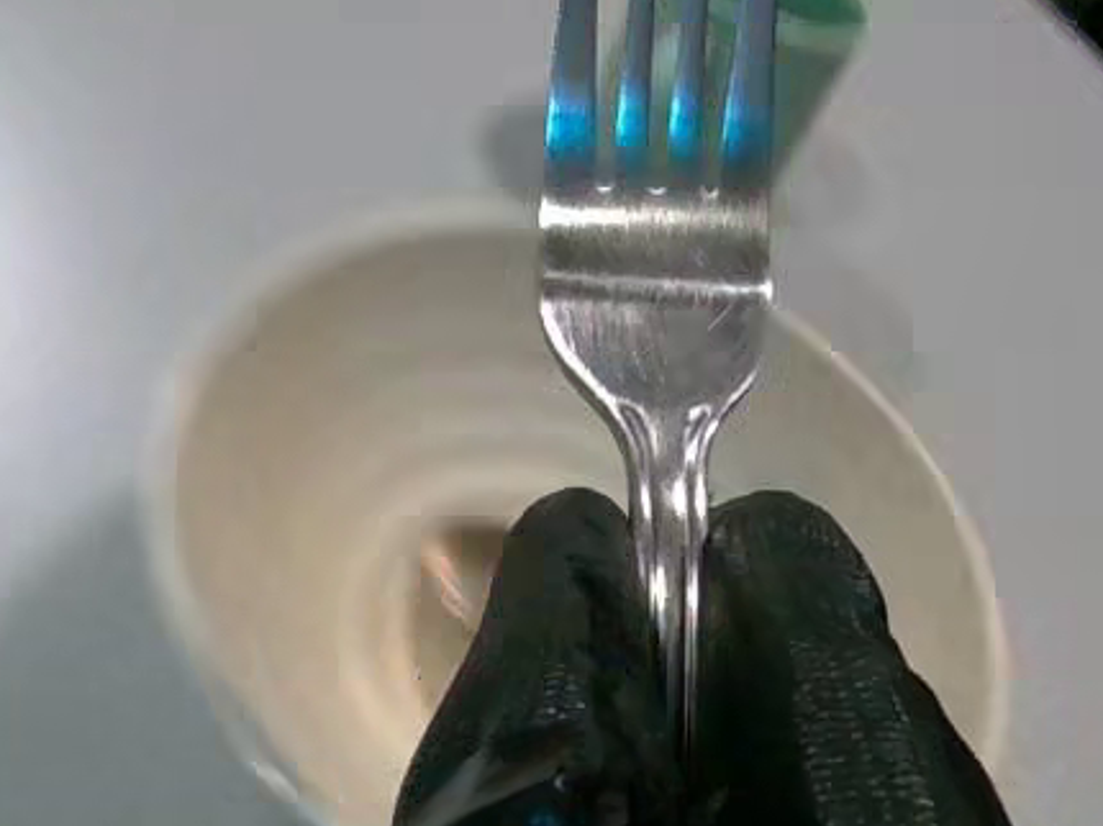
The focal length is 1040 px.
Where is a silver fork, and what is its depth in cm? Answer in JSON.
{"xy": [655, 288], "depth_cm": 11.3}
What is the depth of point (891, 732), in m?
0.06
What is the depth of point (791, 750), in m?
0.06
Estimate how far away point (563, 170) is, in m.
0.12
